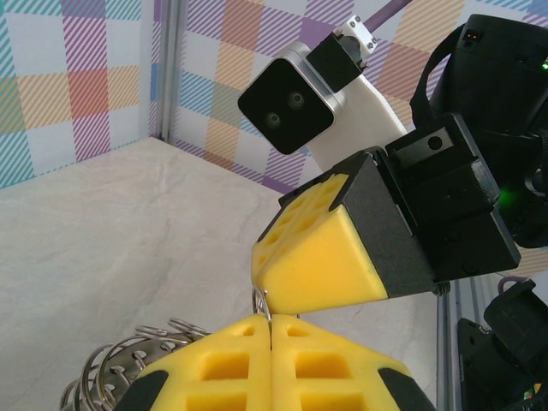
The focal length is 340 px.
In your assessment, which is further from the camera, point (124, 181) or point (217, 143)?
point (217, 143)

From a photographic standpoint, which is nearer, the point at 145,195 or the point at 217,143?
the point at 145,195

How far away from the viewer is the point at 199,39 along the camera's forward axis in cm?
75.5

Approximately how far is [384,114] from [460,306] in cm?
51.7

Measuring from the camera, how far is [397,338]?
46.8 centimetres

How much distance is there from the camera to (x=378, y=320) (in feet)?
1.607

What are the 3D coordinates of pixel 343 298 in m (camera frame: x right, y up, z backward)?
(0.024, -0.030, -0.109)

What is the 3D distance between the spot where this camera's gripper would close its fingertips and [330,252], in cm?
3.2

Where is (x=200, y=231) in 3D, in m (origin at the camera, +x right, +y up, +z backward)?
(-0.116, -0.042, -0.570)

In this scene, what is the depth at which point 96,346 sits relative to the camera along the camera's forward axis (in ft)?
1.194

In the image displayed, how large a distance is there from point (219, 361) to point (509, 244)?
12.0cm

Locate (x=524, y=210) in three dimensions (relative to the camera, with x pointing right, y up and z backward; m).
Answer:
(0.160, -0.002, -0.209)

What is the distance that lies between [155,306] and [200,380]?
15.64 inches

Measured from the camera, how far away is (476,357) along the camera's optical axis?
433 mm

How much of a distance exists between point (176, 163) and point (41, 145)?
25.4cm

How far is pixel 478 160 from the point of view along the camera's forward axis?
0.449 feet

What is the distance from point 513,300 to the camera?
1.241 ft

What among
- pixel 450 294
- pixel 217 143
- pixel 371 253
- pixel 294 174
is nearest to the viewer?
pixel 371 253

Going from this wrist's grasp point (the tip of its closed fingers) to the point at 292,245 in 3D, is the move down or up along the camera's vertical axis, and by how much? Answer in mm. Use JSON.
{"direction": "up", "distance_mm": 22}

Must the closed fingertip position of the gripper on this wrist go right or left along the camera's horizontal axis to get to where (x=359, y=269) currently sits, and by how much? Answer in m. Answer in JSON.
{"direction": "right", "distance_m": 0.028}

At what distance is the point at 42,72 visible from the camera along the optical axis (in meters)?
0.550

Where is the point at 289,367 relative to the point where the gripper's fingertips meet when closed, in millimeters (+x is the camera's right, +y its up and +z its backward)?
(3, 4, 28)

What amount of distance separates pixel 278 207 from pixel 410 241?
0.560 m

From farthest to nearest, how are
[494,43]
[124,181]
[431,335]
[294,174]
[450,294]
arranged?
[294,174] → [124,181] → [450,294] → [431,335] → [494,43]

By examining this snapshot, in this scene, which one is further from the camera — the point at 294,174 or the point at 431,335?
the point at 294,174

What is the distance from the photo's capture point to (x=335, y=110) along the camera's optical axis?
0.520ft
